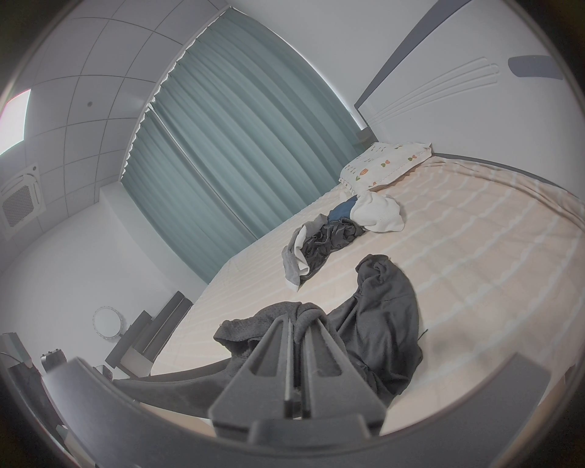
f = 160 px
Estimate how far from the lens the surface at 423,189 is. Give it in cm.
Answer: 44.4 centimetres
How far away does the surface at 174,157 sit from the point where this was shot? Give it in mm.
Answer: 1674 millimetres
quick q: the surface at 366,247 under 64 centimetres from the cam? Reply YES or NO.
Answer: YES
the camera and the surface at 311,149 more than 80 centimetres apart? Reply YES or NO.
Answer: YES
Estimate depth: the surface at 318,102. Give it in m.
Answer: 1.248 metres
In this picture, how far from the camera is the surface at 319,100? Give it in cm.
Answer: 123.7 centimetres
